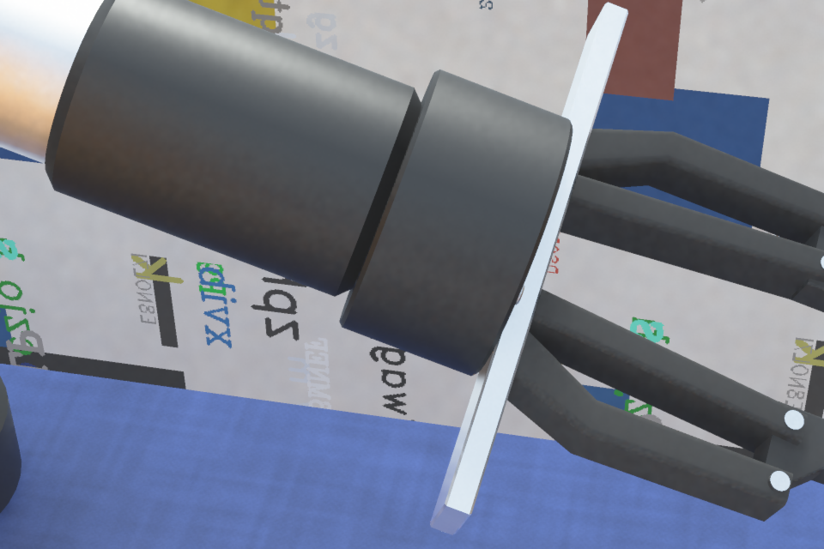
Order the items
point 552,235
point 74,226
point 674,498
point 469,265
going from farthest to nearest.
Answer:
point 74,226 → point 674,498 → point 552,235 → point 469,265

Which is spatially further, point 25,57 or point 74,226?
point 74,226

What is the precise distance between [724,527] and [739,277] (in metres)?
0.16

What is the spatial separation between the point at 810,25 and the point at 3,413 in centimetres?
36.1

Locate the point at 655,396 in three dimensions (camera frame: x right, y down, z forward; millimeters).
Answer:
(54, 27, 405)

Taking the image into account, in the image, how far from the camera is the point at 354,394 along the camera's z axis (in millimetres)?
915

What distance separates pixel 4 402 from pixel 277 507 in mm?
90

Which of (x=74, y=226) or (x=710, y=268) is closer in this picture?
(x=710, y=268)

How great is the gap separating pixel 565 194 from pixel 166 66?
0.09m

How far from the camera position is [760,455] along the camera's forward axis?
40.2cm

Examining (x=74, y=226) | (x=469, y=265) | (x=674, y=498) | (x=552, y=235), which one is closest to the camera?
(x=469, y=265)

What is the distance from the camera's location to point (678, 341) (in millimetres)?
848

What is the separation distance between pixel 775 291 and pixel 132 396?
0.26 meters

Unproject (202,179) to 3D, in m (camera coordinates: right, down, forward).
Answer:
(-0.045, -0.020, 0.385)

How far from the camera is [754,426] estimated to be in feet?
1.31

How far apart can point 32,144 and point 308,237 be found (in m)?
0.06

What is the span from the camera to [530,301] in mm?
398

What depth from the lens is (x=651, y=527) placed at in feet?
1.83

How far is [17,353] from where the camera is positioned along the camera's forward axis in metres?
0.95

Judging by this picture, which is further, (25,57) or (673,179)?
(673,179)

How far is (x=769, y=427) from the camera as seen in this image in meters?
0.40

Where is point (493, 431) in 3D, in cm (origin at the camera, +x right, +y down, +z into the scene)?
(1.7, 3.3, 38.3)

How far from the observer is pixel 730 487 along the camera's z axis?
39.1cm
